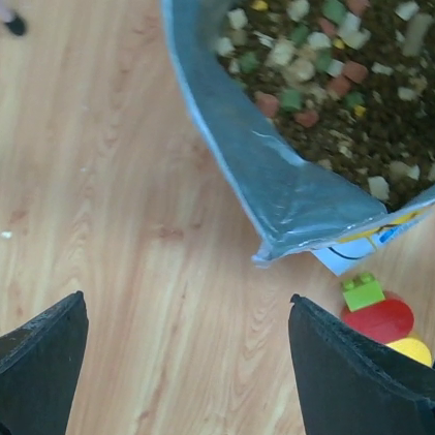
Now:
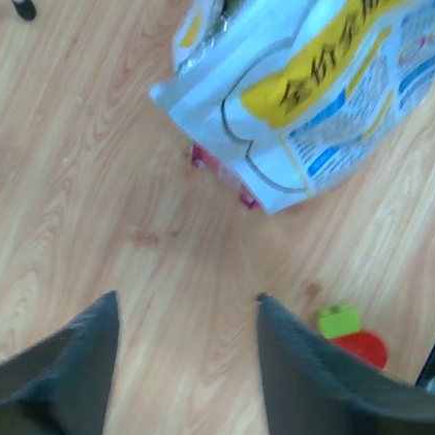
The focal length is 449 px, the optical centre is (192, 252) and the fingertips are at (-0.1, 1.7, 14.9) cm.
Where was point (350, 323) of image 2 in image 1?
[375, 294]
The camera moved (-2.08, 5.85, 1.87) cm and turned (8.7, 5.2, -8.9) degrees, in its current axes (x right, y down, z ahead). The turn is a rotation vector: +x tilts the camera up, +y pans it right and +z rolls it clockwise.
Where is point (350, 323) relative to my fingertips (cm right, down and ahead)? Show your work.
Match in image 1: (375, 294)
Lens distortion: small
Corrected for the turn = (375, 294) rotated by (-8.7, -5.2, 8.9) degrees = (320, 387)
Parallax in y = 387 - 323 = 64 px
Pixels from centre = 387 - 252 = 135 px
Depth = (focal length * move down - pixels from centre * move ahead) / parallax = (449 * 5.85 - 135 * 1.87) / 64 = (2626.65 - 252.45) / 64 = 2374.2 / 64 = 37.1 cm
Right of the camera = (x - centre x) * depth / focal length = (350 - 192) * 37.1 / 449 = 13.1 cm
Down from the camera = (y - centre y) * depth / focal length = (323 - 252) * 37.1 / 449 = 5.9 cm
From the fingertips = (right, down, depth) - fingertips = (13.1, 5.9, 37.1) - (-0.1, 1.7, 14.9) = (13.2, 4.2, 22.2) cm
Between the fingers? no
